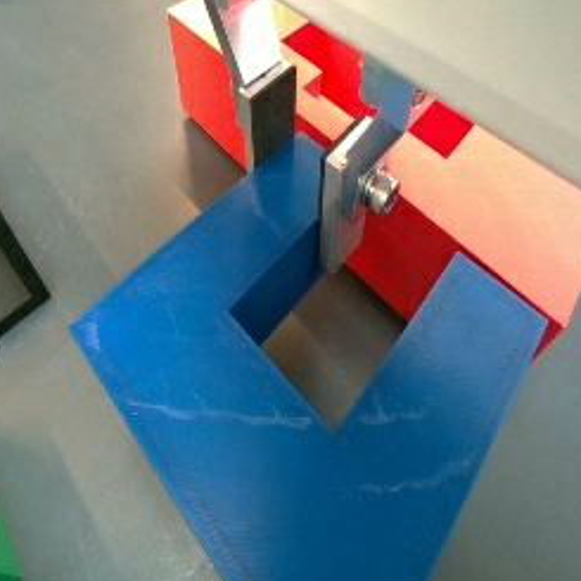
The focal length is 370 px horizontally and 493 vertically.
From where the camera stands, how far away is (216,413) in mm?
102

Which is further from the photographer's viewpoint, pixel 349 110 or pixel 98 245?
pixel 349 110

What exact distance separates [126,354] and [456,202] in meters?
0.13

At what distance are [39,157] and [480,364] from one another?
259 mm

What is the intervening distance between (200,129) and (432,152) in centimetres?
15.4

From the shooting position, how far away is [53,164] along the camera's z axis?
22.7 cm

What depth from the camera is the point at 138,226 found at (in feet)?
0.68

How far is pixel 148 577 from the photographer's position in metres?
0.14

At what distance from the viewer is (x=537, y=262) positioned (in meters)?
0.14

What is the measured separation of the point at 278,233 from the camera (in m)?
0.13

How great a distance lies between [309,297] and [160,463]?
11.2 centimetres

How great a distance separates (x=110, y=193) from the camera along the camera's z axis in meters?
0.22

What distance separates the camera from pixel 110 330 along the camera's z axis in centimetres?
11.4

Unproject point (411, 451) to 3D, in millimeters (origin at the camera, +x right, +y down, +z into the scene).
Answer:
(32, 32, 98)

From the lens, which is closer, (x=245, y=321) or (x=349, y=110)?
(x=245, y=321)

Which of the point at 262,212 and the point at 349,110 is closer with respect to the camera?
the point at 262,212

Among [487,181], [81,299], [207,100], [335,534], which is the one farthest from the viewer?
[207,100]

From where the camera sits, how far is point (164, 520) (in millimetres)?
143

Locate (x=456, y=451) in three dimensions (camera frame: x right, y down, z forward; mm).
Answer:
(44, 32, 98)

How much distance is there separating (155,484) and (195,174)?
0.14 metres

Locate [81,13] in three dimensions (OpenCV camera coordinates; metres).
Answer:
(-0.178, -0.178, 0.309)

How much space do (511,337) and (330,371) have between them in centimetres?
8.0

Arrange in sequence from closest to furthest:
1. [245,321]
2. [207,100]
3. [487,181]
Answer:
[245,321], [487,181], [207,100]
